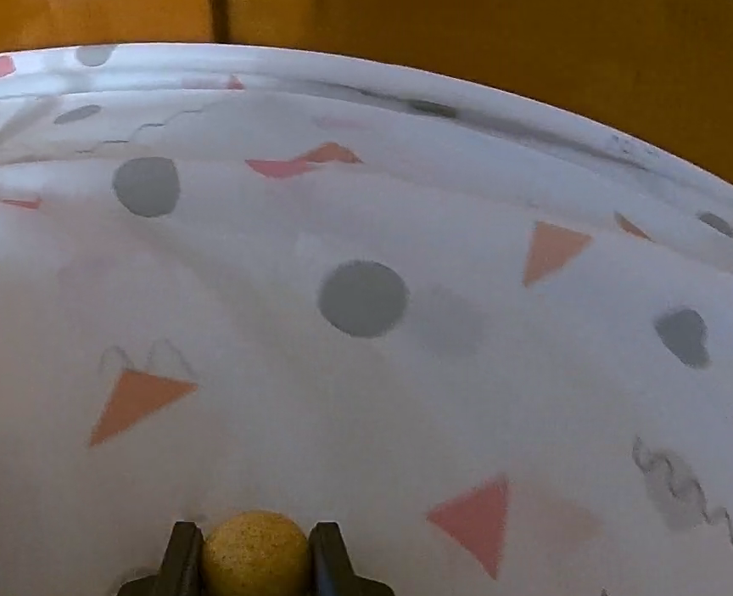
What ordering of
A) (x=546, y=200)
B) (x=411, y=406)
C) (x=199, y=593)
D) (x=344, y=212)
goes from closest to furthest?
(x=199, y=593)
(x=411, y=406)
(x=344, y=212)
(x=546, y=200)

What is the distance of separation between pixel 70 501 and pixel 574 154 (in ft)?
1.015

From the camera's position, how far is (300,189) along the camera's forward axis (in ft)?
0.643

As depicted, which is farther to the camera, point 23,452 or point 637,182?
point 637,182

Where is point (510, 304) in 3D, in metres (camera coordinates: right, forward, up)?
(0.054, 0.192, -0.001)

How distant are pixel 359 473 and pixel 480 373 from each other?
5.6 cm

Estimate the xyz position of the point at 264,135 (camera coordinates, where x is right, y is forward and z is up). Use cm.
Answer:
(-4.9, 26.1, 8.6)

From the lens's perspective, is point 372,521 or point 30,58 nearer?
point 372,521

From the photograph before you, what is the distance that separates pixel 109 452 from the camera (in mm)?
128

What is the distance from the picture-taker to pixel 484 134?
0.284 metres

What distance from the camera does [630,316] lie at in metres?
0.197

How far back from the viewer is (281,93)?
0.290 metres

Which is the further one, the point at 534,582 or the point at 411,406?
the point at 411,406

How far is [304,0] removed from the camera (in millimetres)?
298

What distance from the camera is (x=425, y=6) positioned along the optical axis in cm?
28.9

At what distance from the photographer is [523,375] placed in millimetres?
171

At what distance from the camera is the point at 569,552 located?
0.128 meters

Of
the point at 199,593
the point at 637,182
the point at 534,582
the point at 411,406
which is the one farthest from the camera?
the point at 637,182

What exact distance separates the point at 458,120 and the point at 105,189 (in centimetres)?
21.3

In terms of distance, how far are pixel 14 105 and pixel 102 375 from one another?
11.10 inches

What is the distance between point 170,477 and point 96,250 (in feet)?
0.343

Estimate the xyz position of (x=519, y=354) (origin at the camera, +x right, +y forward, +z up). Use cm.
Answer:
(5.4, 17.6, -1.8)

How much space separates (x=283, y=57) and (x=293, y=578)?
299 millimetres
